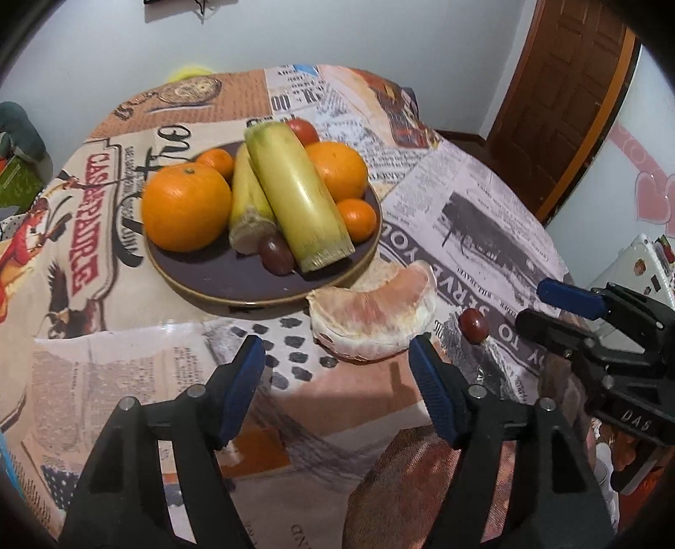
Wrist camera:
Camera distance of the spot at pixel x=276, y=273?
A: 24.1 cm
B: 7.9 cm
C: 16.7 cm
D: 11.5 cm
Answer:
C
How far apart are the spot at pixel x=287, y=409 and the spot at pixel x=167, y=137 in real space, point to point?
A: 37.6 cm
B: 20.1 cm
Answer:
A
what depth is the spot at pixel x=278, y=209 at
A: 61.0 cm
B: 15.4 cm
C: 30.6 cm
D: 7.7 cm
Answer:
B
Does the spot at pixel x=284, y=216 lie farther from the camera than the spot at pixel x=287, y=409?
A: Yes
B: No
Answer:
A
